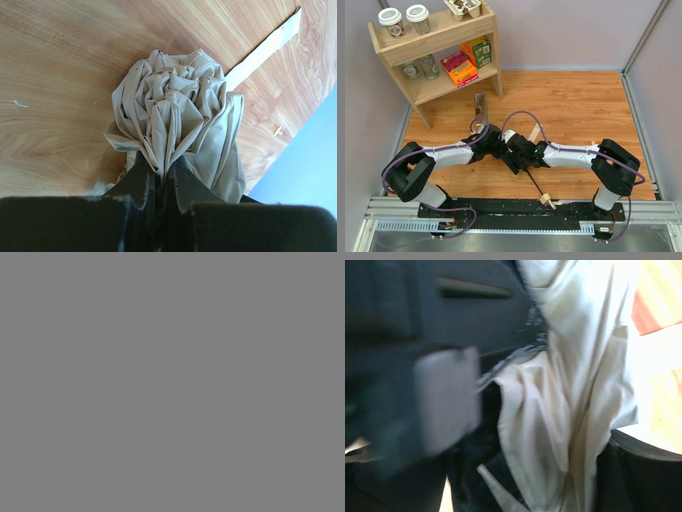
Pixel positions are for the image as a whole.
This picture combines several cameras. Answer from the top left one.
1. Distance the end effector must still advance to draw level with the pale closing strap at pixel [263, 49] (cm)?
Roughly 11.6cm.
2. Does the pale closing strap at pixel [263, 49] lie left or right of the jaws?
Right!
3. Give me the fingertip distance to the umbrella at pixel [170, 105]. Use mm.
46mm in a straight line.
